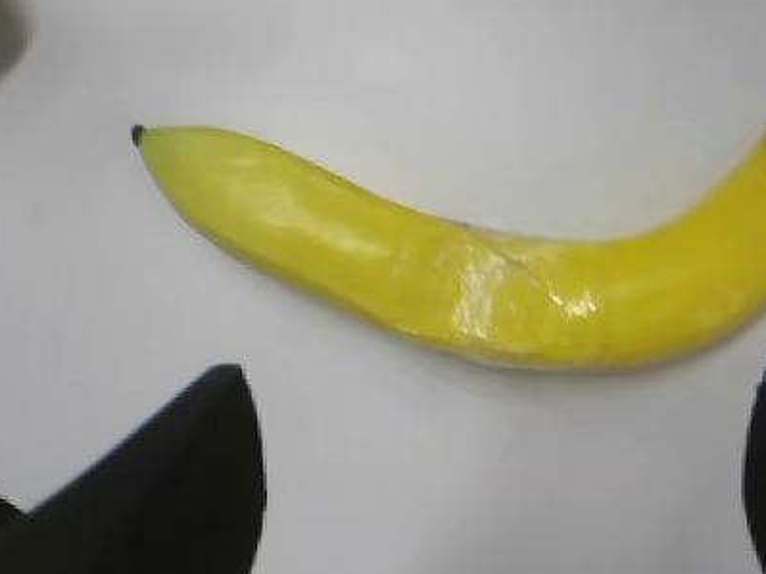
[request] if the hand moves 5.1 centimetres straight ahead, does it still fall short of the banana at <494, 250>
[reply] yes
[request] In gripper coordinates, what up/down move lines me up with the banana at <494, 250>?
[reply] 2.6 centimetres down
